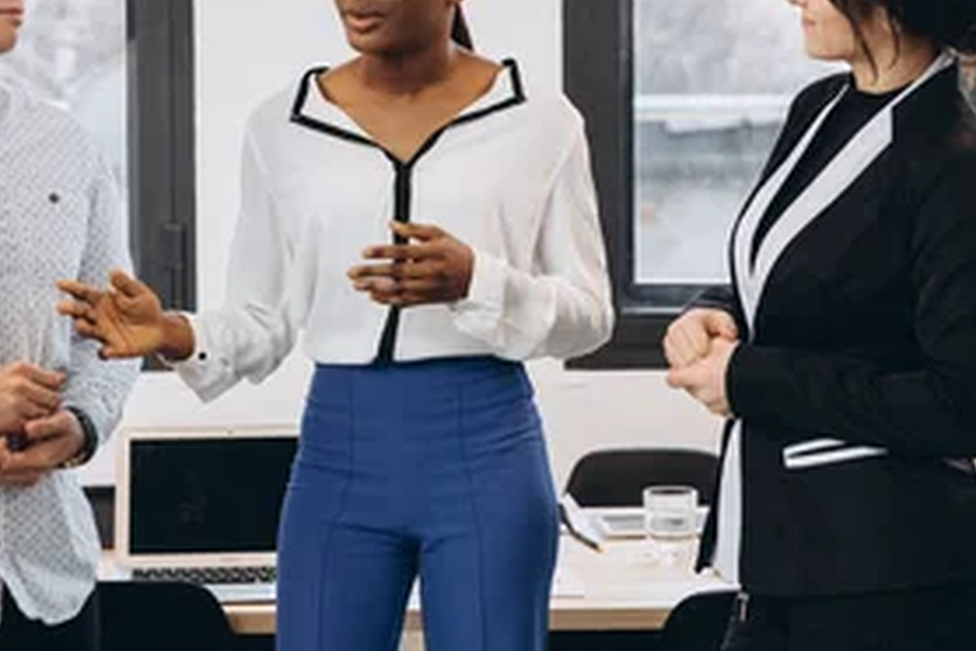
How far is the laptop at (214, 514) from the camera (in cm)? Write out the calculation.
Endpoints: (112, 512), (282, 512)
Physical size: about 27.2 cm
Size in the image = 282 - 112 = 170 px
Focal length: about 2190 px
Distance from the camera = focal length * physical size / size in the image = 2190 * 27.2 / 170 = 350.4 cm
